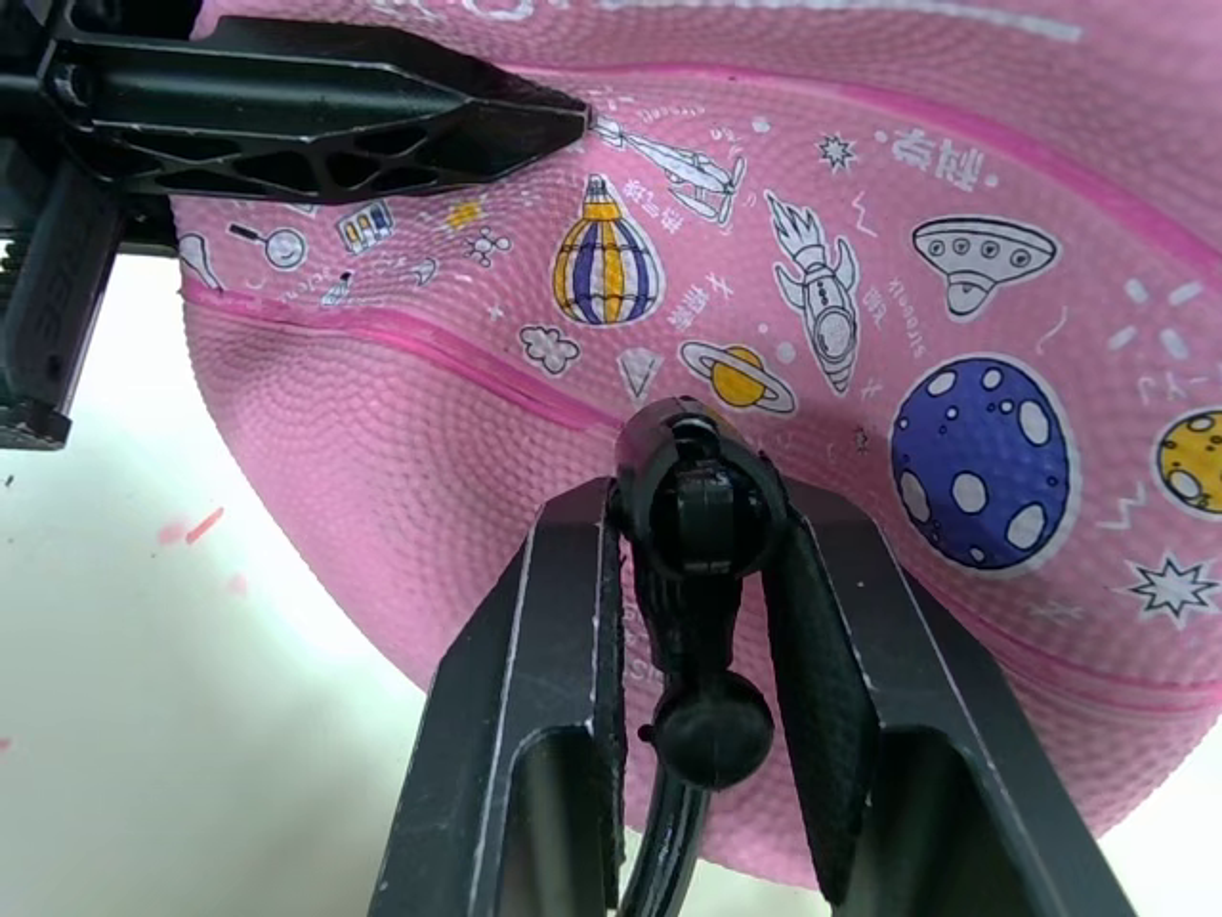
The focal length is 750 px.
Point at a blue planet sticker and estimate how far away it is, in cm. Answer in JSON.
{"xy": [982, 472], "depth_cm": 9.1}
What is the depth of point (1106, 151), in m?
0.073
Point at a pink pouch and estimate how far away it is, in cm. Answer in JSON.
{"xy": [909, 234], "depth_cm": 9.3}
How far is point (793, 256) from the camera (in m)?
0.107
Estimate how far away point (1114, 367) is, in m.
0.078
